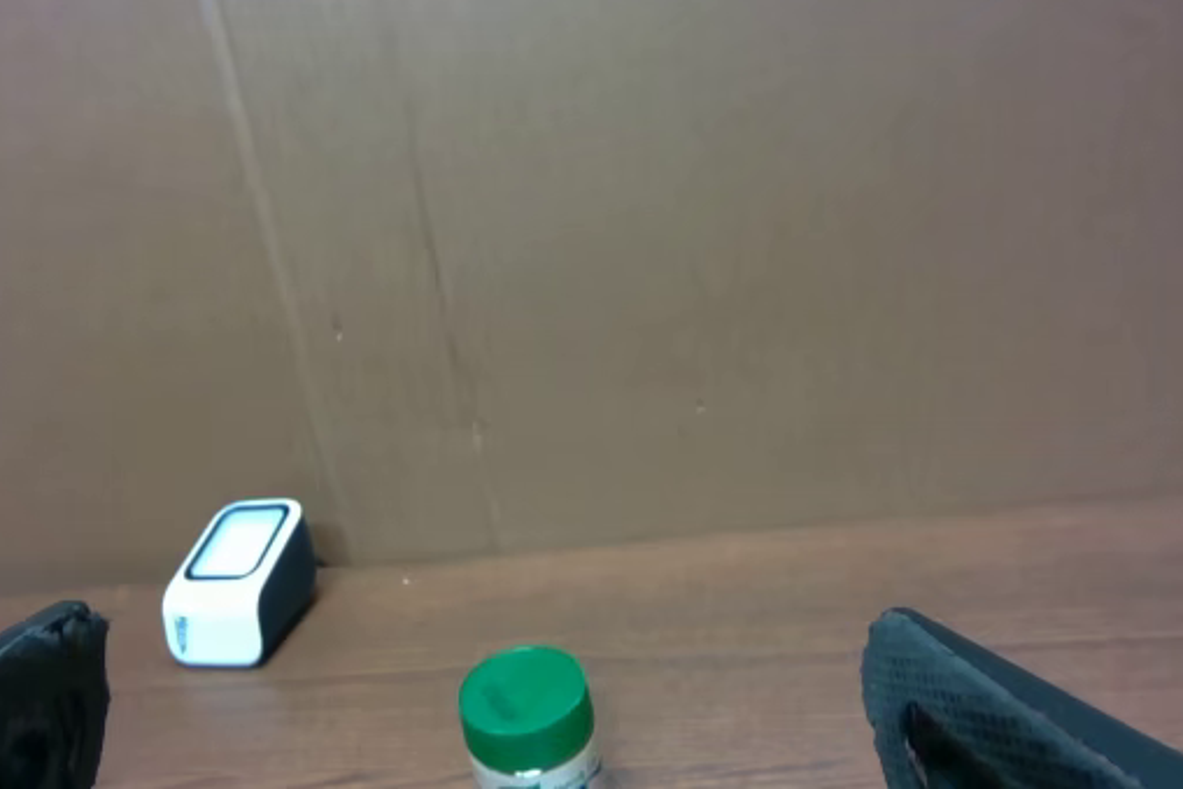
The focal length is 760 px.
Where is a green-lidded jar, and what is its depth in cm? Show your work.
Pixel: (522, 694)
Edge pixels: (462, 718), (592, 718)
Apparent size = 592 - 462 = 130 px
Real size ≈ 6.2 cm
Distance from the camera = focal length × real size / apparent size = 760 × 6.2 / 130 = 36.2 cm
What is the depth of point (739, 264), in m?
0.575
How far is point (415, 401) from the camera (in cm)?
66.0
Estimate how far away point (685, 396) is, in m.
0.614
